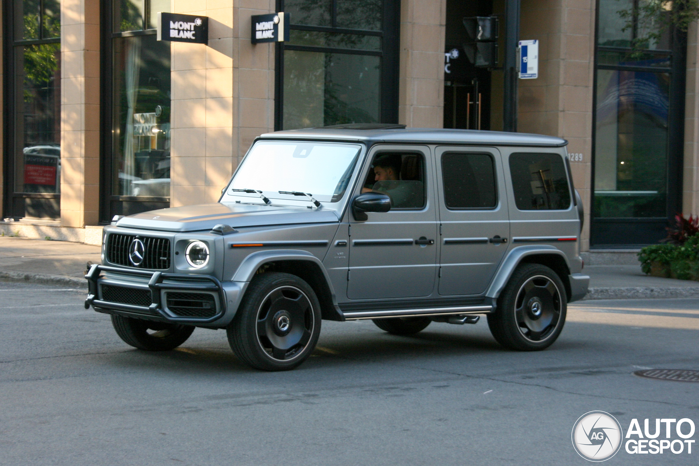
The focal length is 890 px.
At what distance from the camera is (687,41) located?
19.0 metres

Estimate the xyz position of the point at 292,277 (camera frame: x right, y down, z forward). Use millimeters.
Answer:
(-456, 353, 7074)

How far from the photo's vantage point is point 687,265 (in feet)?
51.4

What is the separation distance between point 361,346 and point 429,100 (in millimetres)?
9272

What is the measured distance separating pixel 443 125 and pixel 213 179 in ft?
18.8

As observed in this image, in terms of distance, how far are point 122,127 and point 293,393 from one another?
12657 millimetres

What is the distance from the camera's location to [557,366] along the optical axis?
7.87 m

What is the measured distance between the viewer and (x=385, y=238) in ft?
25.1

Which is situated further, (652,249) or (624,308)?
(652,249)

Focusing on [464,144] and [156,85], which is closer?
[464,144]

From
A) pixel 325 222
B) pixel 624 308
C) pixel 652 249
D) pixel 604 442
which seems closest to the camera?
pixel 604 442

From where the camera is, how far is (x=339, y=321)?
954 centimetres

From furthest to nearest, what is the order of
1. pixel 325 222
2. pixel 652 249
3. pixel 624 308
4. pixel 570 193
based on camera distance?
pixel 652 249
pixel 624 308
pixel 570 193
pixel 325 222

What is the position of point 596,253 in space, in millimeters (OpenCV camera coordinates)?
(4989, 420, 18047)

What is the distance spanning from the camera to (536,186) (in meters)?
8.77

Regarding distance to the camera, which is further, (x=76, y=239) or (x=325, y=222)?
(x=76, y=239)

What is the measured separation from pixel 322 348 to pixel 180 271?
2140mm

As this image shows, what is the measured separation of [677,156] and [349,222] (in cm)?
1386

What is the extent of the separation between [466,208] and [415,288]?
0.94 m

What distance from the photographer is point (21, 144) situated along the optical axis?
1966 cm

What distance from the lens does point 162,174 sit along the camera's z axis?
56.3 feet

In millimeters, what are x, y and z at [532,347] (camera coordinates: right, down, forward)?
(1754, 1101, 8547)

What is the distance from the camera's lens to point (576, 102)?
58.5 ft
